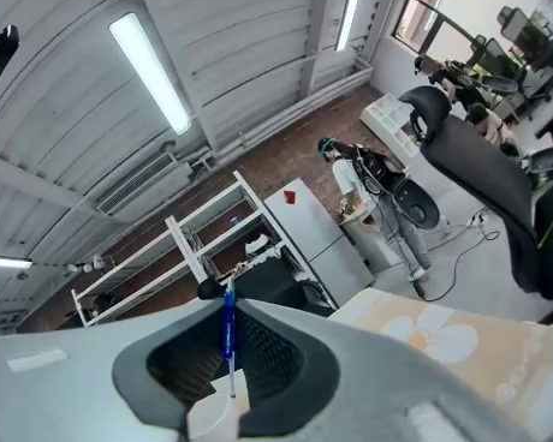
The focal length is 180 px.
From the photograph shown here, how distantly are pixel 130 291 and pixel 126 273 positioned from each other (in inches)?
17.39

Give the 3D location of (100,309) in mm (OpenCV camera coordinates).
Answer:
(-2250, 1261, 1581)

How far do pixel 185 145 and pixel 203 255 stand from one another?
1552 mm

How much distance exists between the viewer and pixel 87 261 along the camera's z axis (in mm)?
2149

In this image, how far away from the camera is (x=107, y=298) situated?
1751mm

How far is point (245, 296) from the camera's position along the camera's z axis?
1.473 metres

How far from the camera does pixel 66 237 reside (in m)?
1.661

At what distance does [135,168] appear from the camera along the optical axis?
186.0 cm

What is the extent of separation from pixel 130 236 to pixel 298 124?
344.7 centimetres

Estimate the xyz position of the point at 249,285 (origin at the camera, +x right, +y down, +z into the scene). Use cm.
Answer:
(-22.0, 56.3, 153.6)

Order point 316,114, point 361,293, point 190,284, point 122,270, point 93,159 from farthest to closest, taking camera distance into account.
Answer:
point 316,114 → point 190,284 → point 122,270 → point 93,159 → point 361,293

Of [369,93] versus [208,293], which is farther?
[369,93]

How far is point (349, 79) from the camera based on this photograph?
2746 millimetres

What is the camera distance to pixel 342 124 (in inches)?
118.72

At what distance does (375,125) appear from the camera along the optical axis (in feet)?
9.294

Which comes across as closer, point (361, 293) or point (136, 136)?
point (361, 293)

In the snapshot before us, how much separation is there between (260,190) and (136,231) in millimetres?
2127

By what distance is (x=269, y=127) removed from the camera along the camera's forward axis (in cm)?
257.3

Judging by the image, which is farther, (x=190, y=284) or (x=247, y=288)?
(x=190, y=284)

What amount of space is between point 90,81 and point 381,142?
403.5 centimetres

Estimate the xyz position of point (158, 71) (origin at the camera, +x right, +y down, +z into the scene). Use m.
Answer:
(-0.803, -1.110, 0.891)

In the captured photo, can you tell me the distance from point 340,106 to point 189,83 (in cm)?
283.6

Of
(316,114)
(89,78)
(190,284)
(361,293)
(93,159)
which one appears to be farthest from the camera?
(316,114)
